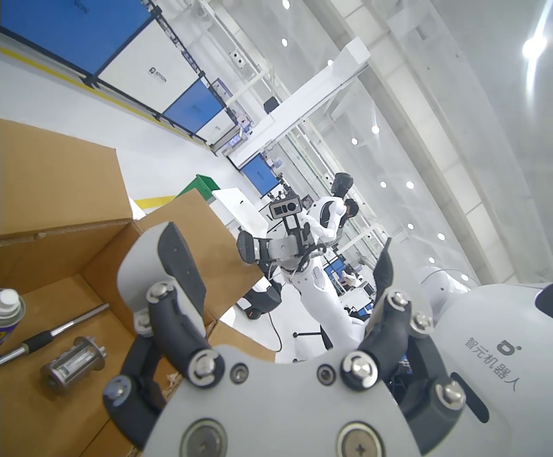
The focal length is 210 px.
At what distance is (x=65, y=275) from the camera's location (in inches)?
12.97

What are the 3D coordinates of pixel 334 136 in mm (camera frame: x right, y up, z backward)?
(1563, 2762, -6123)

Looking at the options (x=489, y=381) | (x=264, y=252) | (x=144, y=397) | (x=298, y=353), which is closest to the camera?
(x=144, y=397)

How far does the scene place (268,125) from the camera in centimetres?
508.5

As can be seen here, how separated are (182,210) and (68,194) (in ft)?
0.518

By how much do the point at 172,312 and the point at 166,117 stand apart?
4.106 metres

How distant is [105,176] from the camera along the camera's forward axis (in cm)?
30.9

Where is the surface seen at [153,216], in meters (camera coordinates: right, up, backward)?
(-0.232, 0.022, -0.364)

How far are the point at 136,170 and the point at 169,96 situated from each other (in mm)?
1717

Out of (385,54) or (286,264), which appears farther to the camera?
(385,54)

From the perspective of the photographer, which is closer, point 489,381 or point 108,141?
point 489,381

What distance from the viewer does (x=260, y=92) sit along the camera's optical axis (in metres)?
5.387

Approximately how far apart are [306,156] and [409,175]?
294.1 cm

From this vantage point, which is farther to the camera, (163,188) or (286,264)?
(163,188)

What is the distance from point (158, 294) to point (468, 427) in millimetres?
384

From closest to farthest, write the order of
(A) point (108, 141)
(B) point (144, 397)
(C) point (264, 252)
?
(B) point (144, 397) → (C) point (264, 252) → (A) point (108, 141)

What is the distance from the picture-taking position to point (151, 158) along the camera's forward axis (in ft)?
7.774

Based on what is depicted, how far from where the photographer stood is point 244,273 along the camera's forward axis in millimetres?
411

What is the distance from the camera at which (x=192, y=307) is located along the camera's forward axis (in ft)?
0.286

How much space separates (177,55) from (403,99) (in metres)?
4.130

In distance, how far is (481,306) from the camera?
0.296 metres

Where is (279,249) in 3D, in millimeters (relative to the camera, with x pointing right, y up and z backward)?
(-4, -37, -380)

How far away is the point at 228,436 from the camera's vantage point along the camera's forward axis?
0.048m
